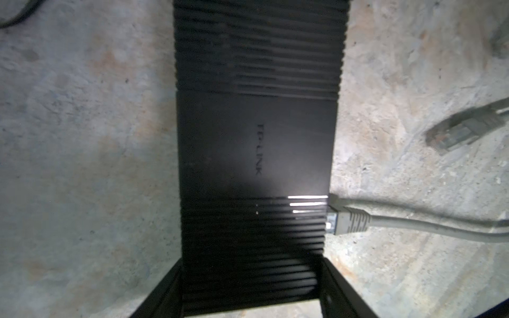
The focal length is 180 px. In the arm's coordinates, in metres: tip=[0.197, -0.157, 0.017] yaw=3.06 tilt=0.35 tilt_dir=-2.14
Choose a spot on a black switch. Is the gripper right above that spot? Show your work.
Black switch: pixel (256, 137)
Going straight down, the gripper lands at: (249, 266)
Error right in the picture ≈ 0.001 m
Error up in the picture ≈ 0.063 m
Picture right, in the arm's axes = (cos(yaw), sin(yaw)) = (cos(3.06), sin(3.06)) = (-0.997, 0.082)
Picture up, in the arm's axes = (-sin(yaw), cos(yaw)) = (-0.082, -0.997)
Move = error right × picture right + error up × picture up = 0.001 × (-0.997, 0.082) + 0.063 × (-0.082, -0.997) = (-0.006, -0.063) m
Target = tip + move = (0.197, -0.157) + (-0.006, -0.063) = (0.191, -0.220) m
Distance to move = √((-0.006)² + (-0.063)²) = 0.063 m
Lined up (within 0.02 m)? 0.063 ≥ 0.02, so no
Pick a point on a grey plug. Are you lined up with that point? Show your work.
Grey plug: pixel (345, 217)
Going straight down, the gripper lands at: (249, 266)
Error right in the picture ≈ 0.051 m
Error up in the picture ≈ 0.024 m
Picture right, in the arm's axes = (cos(yaw), sin(yaw)) = (cos(3.06), sin(3.06)) = (-0.997, 0.082)
Picture up, in the arm's axes = (-sin(yaw), cos(yaw)) = (-0.082, -0.997)
Move = error right × picture right + error up × picture up = 0.051 × (-0.997, 0.082) + 0.024 × (-0.082, -0.997) = (-0.053, -0.020) m
Target = tip + move = (0.197, -0.157) + (-0.053, -0.020) = (0.144, -0.177) m
Distance to move = √((-0.053)² + (-0.020)²) = 0.057 m
Lined up (within 0.02 m)? 0.057 ≥ 0.02, so no
